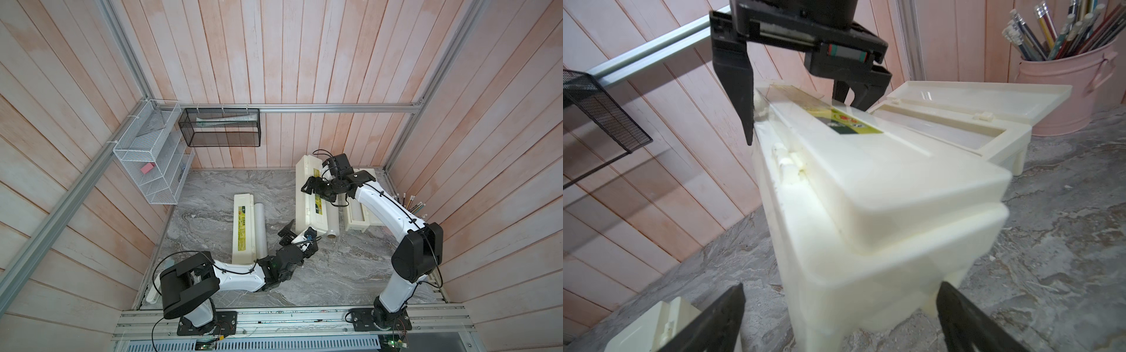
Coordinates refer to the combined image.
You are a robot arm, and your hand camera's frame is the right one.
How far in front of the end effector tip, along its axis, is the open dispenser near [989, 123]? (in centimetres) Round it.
23cm

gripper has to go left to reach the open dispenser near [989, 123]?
No

